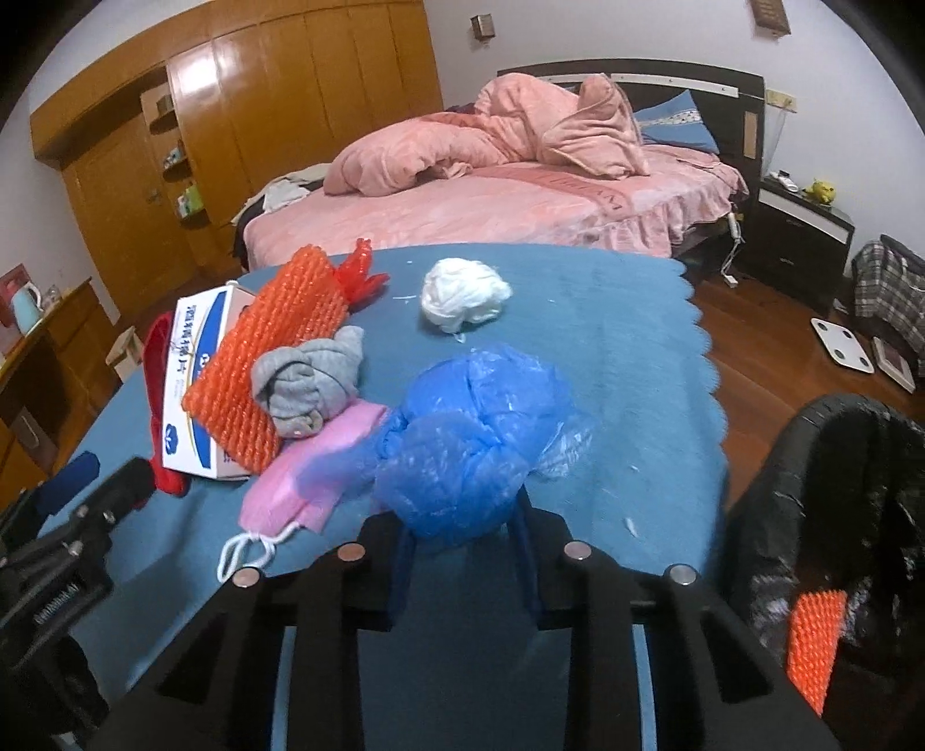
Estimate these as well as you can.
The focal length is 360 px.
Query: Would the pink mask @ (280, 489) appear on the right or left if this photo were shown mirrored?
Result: right
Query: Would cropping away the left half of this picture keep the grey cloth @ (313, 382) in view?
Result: no
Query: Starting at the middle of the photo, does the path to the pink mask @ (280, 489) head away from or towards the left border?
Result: towards
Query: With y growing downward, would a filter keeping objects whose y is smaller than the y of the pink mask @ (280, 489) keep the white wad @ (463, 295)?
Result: yes
